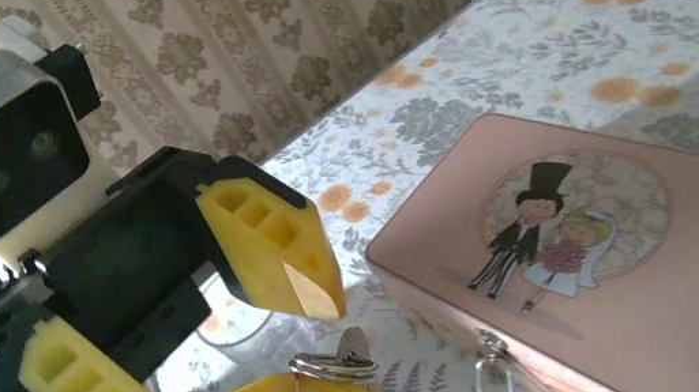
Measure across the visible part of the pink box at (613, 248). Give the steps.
Physical size ~ 18.0 cm
Edge pixels: (535, 377), (674, 151)
Size in the image = sqrt((674 - 535)**2 + (377 - 151)**2) = 265 px
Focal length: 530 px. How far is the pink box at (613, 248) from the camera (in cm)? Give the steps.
Distance from the camera = focal length * physical size / size in the image = 530 * 18.0 / 265 = 36.0 cm
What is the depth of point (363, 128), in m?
0.676
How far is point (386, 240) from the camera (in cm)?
42.2
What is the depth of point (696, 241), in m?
0.310
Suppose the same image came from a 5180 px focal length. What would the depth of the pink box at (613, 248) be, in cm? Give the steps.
Distance from the camera = focal length * physical size / size in the image = 5180 * 18.0 / 265 = 351.8 cm
